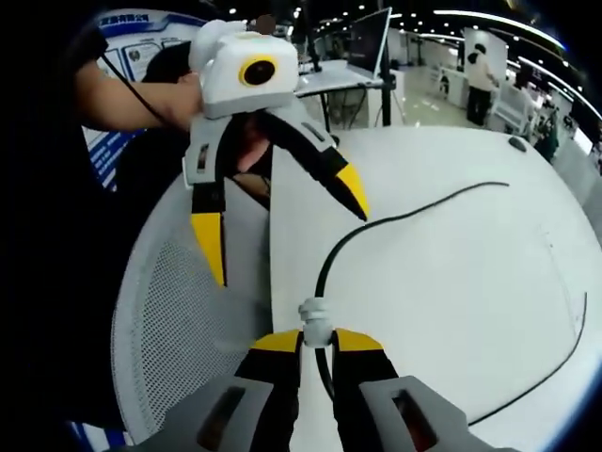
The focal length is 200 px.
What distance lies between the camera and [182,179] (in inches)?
9.12

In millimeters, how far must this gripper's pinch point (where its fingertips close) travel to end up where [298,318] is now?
125

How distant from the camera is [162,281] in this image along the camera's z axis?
0.18m

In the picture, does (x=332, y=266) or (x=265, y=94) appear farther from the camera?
(x=332, y=266)

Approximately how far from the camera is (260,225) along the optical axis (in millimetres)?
343

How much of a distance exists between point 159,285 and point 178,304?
0.102ft

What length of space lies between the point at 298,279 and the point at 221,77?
25.0 cm

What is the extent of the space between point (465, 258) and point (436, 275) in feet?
0.21

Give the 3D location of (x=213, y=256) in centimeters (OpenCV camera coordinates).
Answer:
(-6.2, 1.4, 11.6)

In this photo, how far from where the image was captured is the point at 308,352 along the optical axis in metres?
0.21

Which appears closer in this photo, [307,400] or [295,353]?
[295,353]

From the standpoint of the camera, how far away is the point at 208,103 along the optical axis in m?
0.10

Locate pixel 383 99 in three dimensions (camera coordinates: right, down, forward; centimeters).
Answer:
(26.3, -48.2, 56.0)

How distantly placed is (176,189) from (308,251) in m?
0.21

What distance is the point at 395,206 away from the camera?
322 millimetres

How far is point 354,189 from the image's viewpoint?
0.15m

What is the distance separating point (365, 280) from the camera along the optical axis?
0.26 m

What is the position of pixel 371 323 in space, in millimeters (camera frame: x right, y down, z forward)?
(75, 110, 220)

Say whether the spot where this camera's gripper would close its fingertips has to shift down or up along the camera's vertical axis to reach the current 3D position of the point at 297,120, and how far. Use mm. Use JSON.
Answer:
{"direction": "up", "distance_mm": 155}

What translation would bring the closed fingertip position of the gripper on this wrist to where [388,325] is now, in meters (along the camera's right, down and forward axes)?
(0.092, 0.051, 0.088)

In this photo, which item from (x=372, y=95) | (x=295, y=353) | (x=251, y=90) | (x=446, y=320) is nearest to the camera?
(x=295, y=353)

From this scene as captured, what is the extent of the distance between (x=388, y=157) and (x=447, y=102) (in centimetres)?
421.0

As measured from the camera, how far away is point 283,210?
359 millimetres

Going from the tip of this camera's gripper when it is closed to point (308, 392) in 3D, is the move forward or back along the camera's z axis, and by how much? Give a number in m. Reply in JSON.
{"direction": "forward", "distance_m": 0.054}

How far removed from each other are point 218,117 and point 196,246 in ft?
0.56

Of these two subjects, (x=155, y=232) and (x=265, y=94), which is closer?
(x=265, y=94)

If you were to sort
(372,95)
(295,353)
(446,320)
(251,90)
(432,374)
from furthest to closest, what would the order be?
(372,95) → (446,320) → (432,374) → (251,90) → (295,353)
